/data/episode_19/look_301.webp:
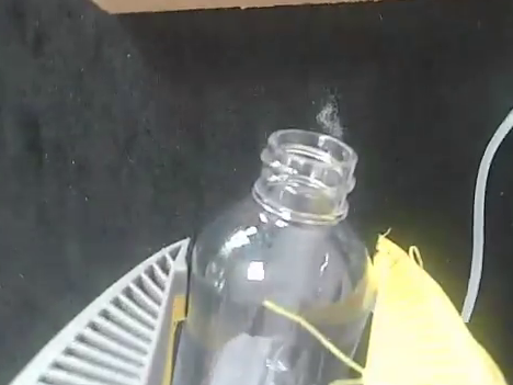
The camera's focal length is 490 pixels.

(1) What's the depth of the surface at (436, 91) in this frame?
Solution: 7.5 inches
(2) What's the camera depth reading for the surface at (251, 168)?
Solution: 7.9 inches
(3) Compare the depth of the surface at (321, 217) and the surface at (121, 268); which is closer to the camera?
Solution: The surface at (321, 217)
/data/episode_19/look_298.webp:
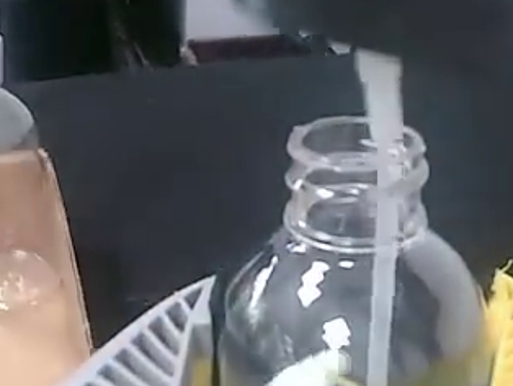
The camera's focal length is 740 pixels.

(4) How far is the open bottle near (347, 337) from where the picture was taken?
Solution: 4.7 inches
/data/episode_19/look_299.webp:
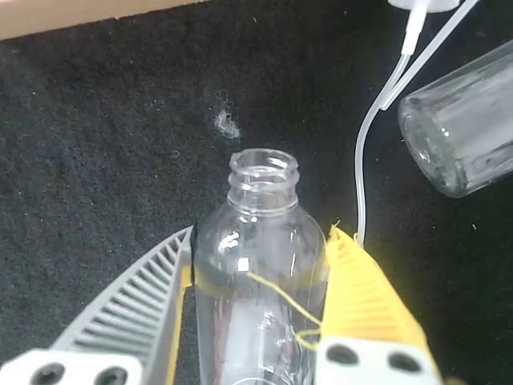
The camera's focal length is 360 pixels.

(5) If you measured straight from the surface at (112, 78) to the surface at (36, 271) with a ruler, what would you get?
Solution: 4.9 inches
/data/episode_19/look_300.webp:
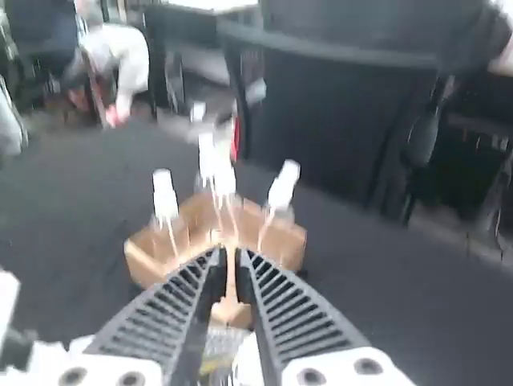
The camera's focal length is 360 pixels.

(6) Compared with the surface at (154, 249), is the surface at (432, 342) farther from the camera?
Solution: Nope
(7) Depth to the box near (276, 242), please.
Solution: 17.8 inches
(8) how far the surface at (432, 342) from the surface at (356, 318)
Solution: 3.0 inches
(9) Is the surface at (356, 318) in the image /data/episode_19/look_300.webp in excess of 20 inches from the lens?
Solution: Nope
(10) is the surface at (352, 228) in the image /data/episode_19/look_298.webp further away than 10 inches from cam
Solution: Nope
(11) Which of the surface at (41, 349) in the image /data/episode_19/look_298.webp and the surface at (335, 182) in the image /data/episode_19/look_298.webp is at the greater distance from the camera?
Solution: The surface at (41, 349) in the image /data/episode_19/look_298.webp
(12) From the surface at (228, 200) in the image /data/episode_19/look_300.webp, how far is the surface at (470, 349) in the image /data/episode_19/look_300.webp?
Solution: 12.3 inches
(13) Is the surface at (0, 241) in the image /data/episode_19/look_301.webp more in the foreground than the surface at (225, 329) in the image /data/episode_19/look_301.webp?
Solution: Nope
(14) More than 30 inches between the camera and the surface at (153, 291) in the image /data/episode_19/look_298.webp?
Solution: Nope
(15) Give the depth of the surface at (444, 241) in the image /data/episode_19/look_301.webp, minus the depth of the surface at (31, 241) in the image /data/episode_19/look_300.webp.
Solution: -10.2 inches
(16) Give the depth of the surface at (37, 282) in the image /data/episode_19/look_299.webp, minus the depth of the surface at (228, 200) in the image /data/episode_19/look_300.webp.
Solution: -10.1 inches
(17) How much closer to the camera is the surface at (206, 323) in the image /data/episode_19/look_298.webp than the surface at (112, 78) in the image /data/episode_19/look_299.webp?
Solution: 2.2 inches
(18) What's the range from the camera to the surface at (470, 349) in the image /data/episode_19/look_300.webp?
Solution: 14.2 inches
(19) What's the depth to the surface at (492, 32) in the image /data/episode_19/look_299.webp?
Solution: 6.1 inches
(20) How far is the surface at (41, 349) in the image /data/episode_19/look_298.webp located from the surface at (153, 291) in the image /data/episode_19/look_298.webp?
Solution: 3.0 inches
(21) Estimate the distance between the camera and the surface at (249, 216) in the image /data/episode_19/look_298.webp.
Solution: 21.3 inches
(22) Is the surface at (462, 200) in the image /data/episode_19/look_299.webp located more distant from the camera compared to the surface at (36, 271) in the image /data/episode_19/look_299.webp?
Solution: Nope
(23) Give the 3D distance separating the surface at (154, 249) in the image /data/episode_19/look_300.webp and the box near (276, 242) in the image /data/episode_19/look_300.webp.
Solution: 5.8 inches
